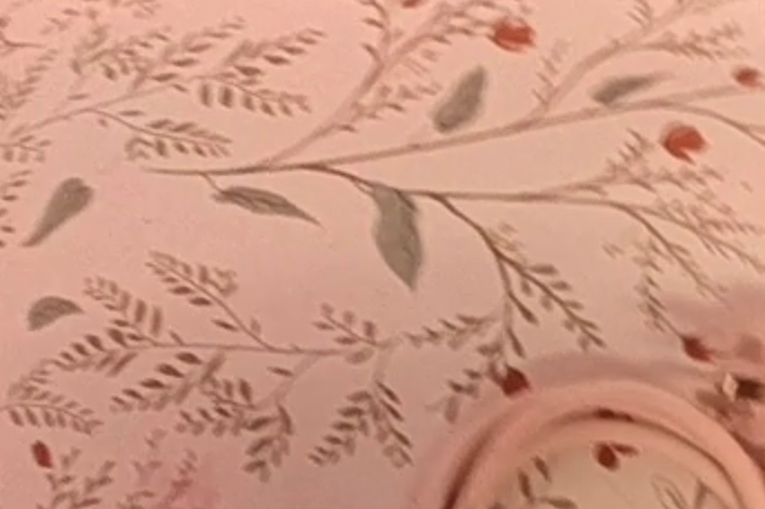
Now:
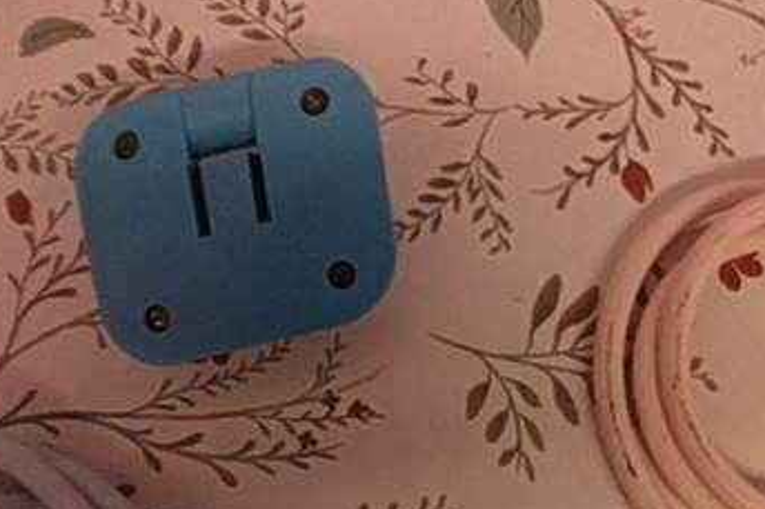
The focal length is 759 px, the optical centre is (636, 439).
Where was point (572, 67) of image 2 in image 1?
[451, 291]
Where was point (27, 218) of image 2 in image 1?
[48, 462]
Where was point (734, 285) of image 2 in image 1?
[612, 465]
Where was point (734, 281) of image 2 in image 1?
[612, 461]
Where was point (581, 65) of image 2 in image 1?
[459, 287]
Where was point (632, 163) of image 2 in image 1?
[510, 369]
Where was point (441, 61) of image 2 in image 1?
[342, 304]
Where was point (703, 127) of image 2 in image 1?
[573, 323]
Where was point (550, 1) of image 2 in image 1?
[430, 233]
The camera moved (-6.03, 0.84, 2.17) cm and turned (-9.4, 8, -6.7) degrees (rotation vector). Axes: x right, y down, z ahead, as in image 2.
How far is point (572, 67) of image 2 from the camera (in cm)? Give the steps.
In image 1: (451, 291)
Lens distortion: too large to triangulate
Depth ≈ 17.7 cm
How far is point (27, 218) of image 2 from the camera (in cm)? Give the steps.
In image 1: (48, 462)
Lens distortion: too large to triangulate
Depth ≈ 13.5 cm
